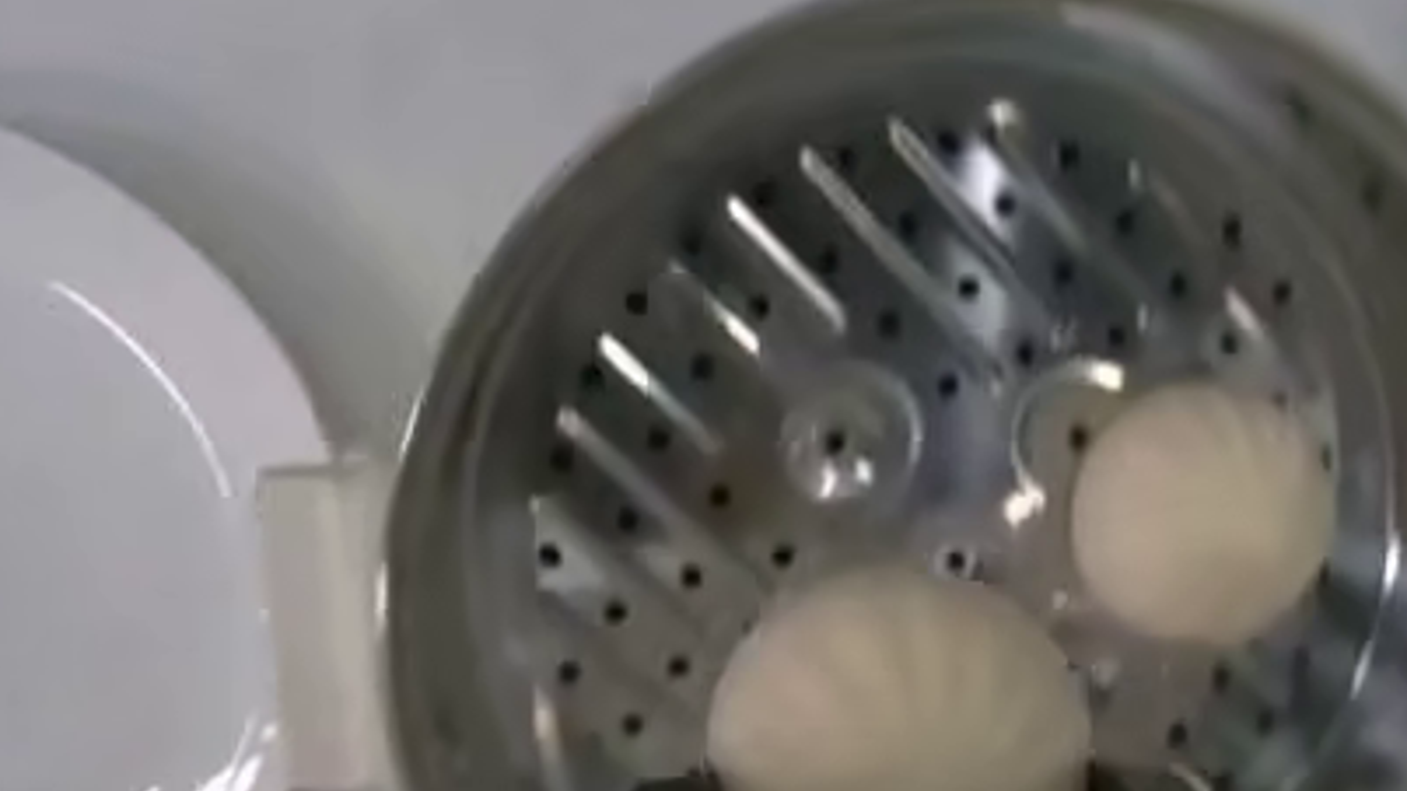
Find the true width of the tray baozi. Round it. Answer: 7 centimetres
Tell me how far into the scene the tray baozi sits, measured from the camera. Round it. Answer: 31 centimetres
